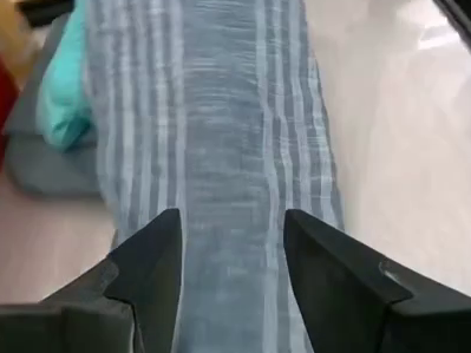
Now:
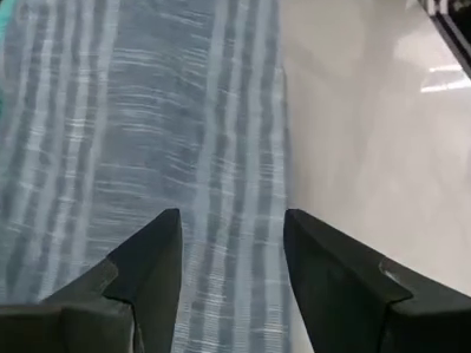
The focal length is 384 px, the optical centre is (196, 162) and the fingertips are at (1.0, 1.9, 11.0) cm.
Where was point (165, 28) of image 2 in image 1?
[219, 38]
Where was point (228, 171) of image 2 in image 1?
[285, 145]
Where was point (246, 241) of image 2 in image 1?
[305, 197]
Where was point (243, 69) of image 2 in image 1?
[284, 62]
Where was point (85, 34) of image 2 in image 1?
[158, 50]
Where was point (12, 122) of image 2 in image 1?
[109, 126]
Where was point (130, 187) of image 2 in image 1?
[214, 166]
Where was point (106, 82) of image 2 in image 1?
[182, 86]
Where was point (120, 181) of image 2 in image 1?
[206, 162]
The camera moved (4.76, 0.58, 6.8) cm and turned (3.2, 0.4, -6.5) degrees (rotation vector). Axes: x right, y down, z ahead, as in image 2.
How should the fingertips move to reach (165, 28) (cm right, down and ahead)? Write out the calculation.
Match in image 1: (219, 38)
Lens distortion: small
With the camera's turn undone = (219, 38) rotated by (-3.2, -0.4, 6.5) degrees = (228, 64)
Parallax in x = 228 - 165 = 63 px
Pixels from centre = 228 - 196 = 32 px
Depth = (focal length * move right - pixels from centre * move ahead) / parallax = (384 * 4.76 - 32 * 6.8) / 63 = (1827.84 - 217.6) / 63 = 1610.24 / 63 = 25.6 cm
Right of the camera = (x - centre x) * depth / focal length = (165 - 196) * 25.6 / 384 = -2.1 cm
Down from the camera = (y - centre y) * depth / focal length = (28 - 162) * 25.6 / 384 = -8.9 cm
From the fingertips = (right, down, depth) - fingertips = (-2.1, -8.9, 25.6) - (1.0, 1.9, 11.0) = (-3.1, -10.8, 14.6) cm
Is that point where the fingertips would close? no
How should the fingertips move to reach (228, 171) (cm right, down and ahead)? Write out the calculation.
Match in image 1: (285, 145)
Lens distortion: small
With the camera's turn undone = (285, 145) rotated by (-3.2, -0.4, 6.5) degrees = (282, 176)
Parallax in x = 282 - 228 = 54 px
Pixels from centre = 282 - 196 = 86 px
Depth = (focal length * move right - pixels from centre * move ahead) / parallax = (384 * 4.76 - 86 * 6.8) / 54 = (1827.84 - 584.8) / 54 = 1243.04 / 54 = 23.0 cm
Right of the camera = (x - centre x) * depth / focal length = (228 - 196) * 23.0 / 384 = 1.9 cm
Down from the camera = (y - centre y) * depth / focal length = (171 - 162) * 23.0 / 384 = 0.5 cm
From the fingertips = (right, down, depth) - fingertips = (1.9, 0.5, 23.0) - (1.0, 1.9, 11.0) = (0.9, -1.4, 12.0) cm
Is that point where the fingertips would close? no
